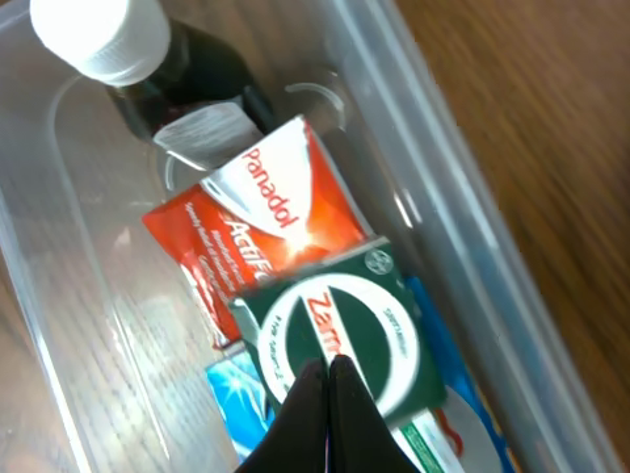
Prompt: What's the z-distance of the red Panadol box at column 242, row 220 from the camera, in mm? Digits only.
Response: 177

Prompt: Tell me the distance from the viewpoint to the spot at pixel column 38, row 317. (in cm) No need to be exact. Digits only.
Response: 23

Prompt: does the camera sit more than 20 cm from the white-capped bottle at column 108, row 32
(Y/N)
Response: N

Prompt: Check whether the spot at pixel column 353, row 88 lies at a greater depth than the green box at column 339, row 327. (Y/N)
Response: Y

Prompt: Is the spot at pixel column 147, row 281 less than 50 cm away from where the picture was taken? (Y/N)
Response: Y

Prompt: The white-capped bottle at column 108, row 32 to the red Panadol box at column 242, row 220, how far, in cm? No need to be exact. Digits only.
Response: 8

